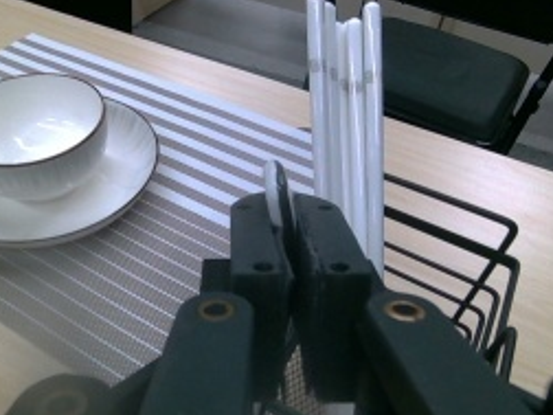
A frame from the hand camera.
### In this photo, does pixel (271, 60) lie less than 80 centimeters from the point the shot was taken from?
no

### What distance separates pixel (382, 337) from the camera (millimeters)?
From the viewpoint of this photo, pixel (382, 337) is 67 millimeters away.

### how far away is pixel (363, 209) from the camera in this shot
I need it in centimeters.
The distance from the camera to pixel (363, 209) is 21.0 centimeters.

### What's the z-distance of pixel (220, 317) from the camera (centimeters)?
Along the camera's viewing axis, pixel (220, 317) is 6.8 centimeters out.

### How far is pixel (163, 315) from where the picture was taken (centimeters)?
The z-distance from the camera to pixel (163, 315) is 32.1 centimeters.

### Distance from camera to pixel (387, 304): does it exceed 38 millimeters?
yes

